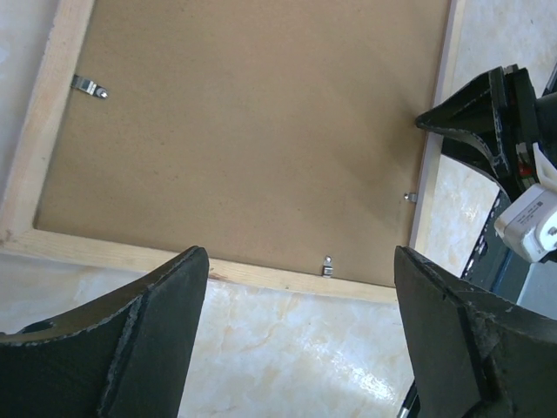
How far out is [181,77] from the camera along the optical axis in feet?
0.871

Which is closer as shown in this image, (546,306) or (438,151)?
(438,151)

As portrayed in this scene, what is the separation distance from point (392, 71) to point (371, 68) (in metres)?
0.028

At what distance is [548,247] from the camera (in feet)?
0.781

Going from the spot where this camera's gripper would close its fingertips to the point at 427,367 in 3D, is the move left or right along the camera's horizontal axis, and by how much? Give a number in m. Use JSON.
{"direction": "right", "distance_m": 0.035}

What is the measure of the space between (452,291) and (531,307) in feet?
1.710

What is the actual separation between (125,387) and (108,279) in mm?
180

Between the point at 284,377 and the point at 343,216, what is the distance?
0.147 m

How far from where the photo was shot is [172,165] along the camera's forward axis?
0.264m

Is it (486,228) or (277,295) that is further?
(486,228)

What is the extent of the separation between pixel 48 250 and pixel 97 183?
0.048 m

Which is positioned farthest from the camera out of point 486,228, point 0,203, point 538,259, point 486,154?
point 486,228

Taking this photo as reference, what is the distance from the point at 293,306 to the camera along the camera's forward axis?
1.038ft

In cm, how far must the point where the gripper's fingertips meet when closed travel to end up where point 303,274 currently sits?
17.5

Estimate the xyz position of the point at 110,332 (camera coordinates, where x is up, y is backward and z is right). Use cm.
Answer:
(-2.5, -7.7, -3.4)

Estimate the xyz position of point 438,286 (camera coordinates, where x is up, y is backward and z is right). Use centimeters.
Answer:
(-2.1, -10.1, 4.4)

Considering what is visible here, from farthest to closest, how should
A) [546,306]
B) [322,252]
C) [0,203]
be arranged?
1. [546,306]
2. [322,252]
3. [0,203]

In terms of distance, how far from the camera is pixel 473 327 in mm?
80

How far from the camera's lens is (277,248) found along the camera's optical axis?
12.08 inches

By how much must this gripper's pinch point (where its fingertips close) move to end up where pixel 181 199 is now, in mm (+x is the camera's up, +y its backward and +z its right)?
(26, -119, -76)

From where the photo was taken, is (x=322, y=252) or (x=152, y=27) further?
(x=322, y=252)

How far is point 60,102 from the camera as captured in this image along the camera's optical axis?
0.757ft

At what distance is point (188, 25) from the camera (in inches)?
10.50

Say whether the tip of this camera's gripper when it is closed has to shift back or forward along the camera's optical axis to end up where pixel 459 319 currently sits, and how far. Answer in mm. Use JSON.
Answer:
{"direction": "back", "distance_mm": 63}

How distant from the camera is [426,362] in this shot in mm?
110

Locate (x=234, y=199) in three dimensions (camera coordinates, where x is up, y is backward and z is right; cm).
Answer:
(0.7, -28.8, -3.3)

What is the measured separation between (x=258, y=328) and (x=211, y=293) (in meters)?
0.051
